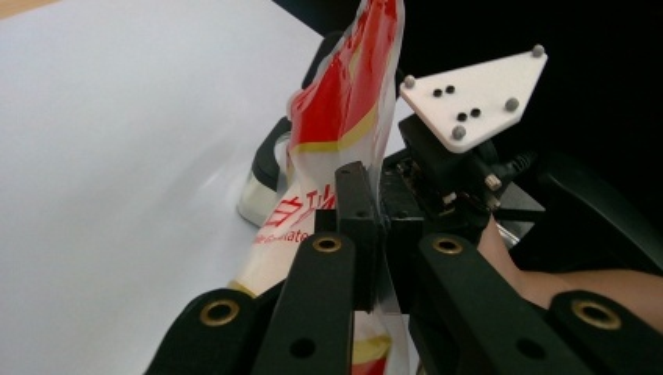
- the surface at [515, 219] z-depth: 140.1 centimeters.
- the surface at [496, 182] z-depth: 15.0 centimeters.
- the surface at [113, 299] z-depth: 24.3 centimeters.
- the surface at [524, 263] z-depth: 54.3 centimeters.
- the surface at [129, 224] z-depth: 27.4 centimeters.
- the surface at [32, 105] z-depth: 29.1 centimeters.
